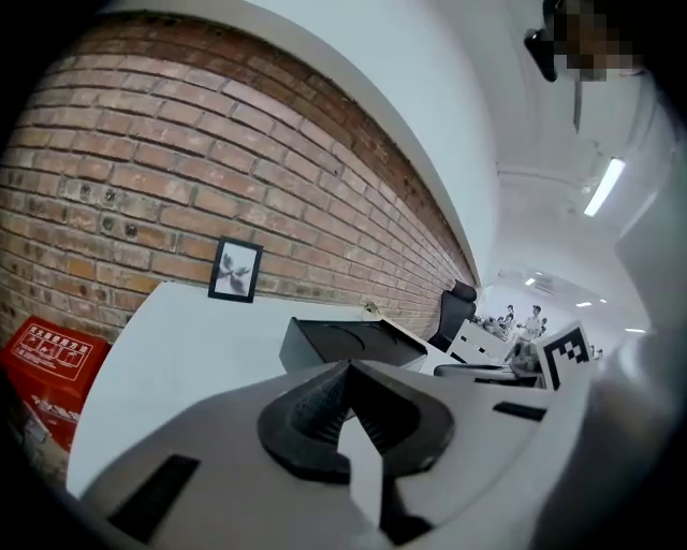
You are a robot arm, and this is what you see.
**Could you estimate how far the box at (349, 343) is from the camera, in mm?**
That's 248mm.

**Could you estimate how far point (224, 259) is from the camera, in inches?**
Roughly 13.2in.

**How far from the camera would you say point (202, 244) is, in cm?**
Depth: 31.2cm.

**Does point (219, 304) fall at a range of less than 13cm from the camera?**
no

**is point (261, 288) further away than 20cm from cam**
yes

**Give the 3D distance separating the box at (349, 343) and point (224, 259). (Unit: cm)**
Straight line: 34.2cm.

